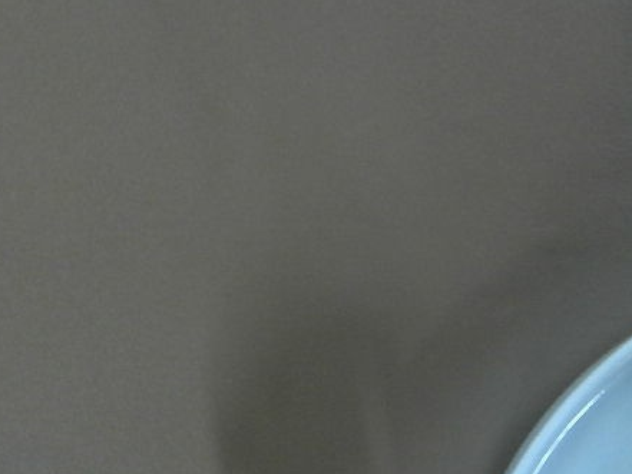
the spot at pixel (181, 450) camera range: 15 cm
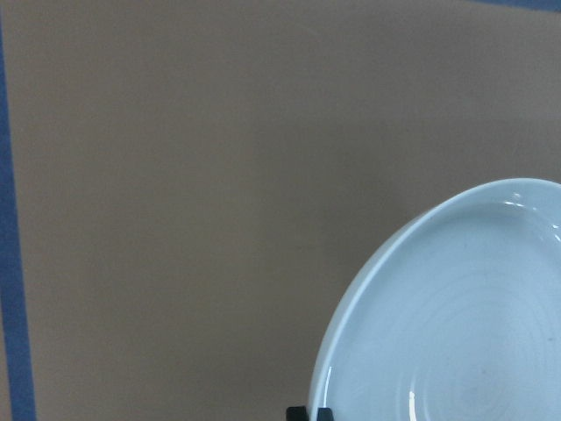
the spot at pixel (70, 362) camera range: 21 cm
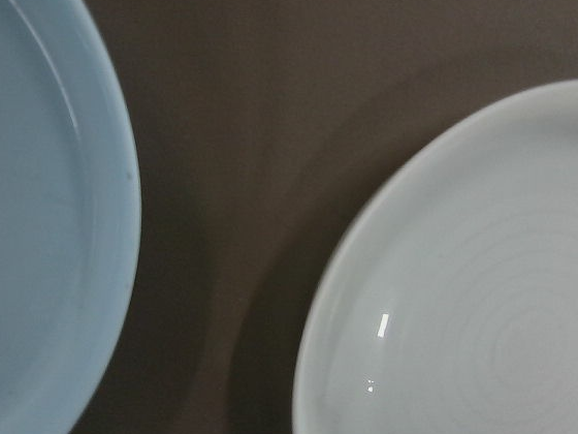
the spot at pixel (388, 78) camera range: 14 cm
